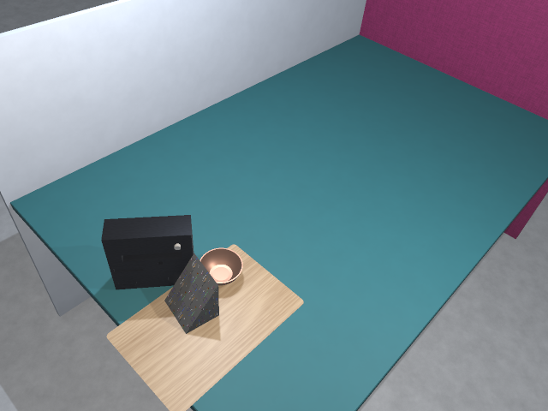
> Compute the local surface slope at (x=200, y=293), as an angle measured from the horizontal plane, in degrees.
54
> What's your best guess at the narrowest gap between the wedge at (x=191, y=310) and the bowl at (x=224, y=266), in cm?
1.2
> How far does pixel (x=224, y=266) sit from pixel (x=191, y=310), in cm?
18.4
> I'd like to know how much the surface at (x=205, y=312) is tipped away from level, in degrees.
89
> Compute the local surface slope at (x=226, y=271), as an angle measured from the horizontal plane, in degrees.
2
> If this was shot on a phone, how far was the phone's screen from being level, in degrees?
45
